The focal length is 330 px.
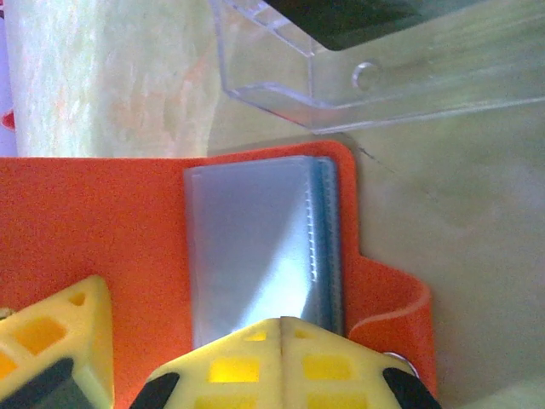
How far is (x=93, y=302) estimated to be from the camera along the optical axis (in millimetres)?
98

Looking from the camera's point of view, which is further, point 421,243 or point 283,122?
point 283,122

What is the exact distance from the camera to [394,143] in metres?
0.078

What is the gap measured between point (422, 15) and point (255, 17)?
0.194 feet

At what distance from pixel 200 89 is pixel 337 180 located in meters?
0.076

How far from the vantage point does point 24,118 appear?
40.9 centimetres

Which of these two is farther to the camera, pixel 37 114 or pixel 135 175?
pixel 37 114

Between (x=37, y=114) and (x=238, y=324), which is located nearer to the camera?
(x=238, y=324)

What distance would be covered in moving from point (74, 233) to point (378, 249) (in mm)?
93

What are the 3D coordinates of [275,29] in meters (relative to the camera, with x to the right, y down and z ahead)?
(0.000, -0.055, 0.102)

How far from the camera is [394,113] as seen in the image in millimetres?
78

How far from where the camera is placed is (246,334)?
0.080 metres

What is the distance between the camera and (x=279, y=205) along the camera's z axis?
0.322 feet

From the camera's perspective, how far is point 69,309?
92 mm

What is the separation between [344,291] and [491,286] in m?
0.036

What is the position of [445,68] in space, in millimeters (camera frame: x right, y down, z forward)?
(36, -29, 69)

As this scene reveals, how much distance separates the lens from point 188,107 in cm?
14.1
